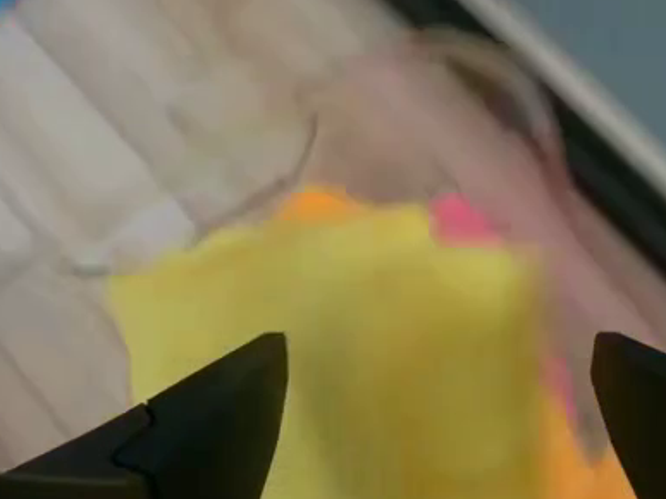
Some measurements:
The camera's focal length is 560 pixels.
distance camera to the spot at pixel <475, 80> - 0.24m
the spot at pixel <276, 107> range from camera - 0.26m
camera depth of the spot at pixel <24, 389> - 0.25m
